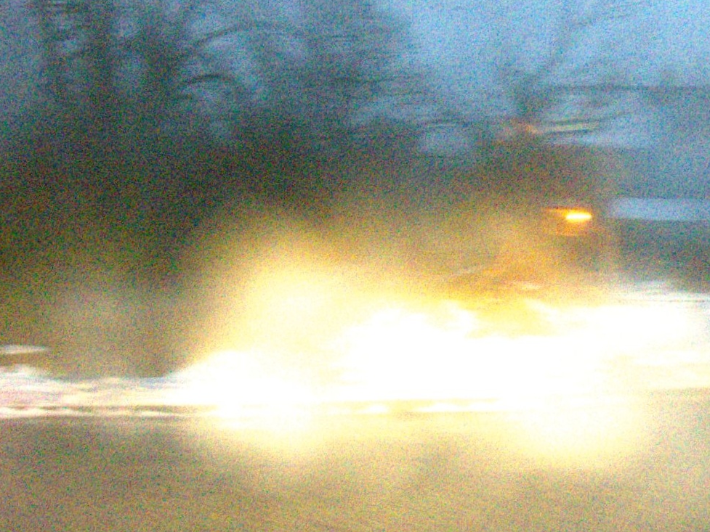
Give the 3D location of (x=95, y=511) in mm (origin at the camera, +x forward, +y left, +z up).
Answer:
(7642, 1669, -1508)

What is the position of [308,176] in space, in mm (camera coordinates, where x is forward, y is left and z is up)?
(27332, 1075, 2007)

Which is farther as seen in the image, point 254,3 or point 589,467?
point 254,3

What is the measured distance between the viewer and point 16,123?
23927 millimetres

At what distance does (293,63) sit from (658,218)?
2536 cm

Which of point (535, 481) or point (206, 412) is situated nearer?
point (535, 481)

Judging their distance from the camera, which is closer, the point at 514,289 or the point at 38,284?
the point at 514,289

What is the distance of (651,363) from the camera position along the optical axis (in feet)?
42.3

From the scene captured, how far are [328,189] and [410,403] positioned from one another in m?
15.3

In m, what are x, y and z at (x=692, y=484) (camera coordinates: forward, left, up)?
(7.34, -2.12, -1.31)

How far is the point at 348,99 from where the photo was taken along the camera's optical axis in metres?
25.5

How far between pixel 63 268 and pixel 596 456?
12.0 m

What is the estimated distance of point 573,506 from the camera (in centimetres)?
689

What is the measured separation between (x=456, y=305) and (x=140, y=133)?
12468mm

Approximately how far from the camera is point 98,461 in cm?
940

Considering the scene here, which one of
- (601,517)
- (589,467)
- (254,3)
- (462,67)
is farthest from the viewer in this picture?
(254,3)

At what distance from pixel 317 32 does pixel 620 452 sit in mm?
18748

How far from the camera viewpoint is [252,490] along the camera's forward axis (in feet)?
25.9

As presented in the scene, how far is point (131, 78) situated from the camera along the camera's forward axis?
96.0 ft

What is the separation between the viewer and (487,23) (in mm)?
23617

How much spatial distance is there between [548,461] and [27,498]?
3.66 metres

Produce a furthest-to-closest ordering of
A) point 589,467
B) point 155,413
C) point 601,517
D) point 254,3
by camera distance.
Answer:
1. point 254,3
2. point 155,413
3. point 589,467
4. point 601,517

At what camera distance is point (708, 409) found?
1156 cm
